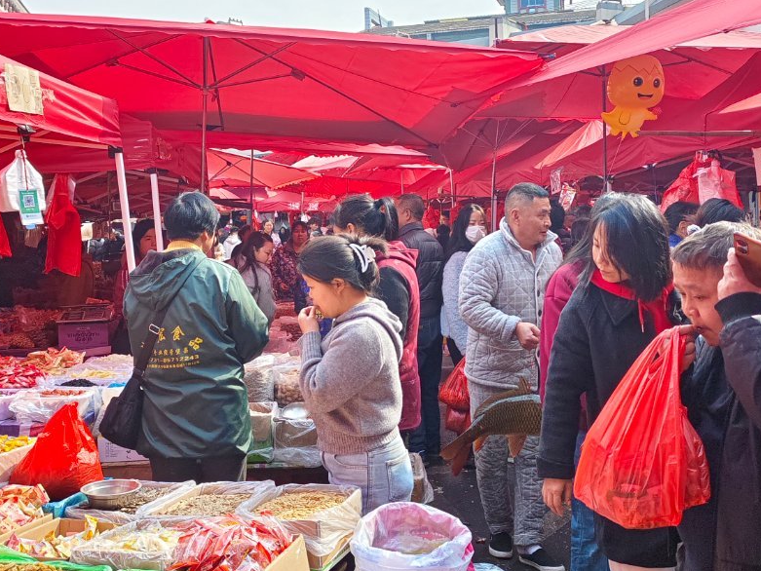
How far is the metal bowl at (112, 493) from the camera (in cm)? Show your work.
Endpoints: (81, 487), (141, 487)
Real span ≈ 26.0 cm
Span in the image = 141 − 81 = 60 px
Focal length ≈ 790 px
Depth = focal length × real span / span in the image = 790 × 26.0 / 60 = 342.3 cm
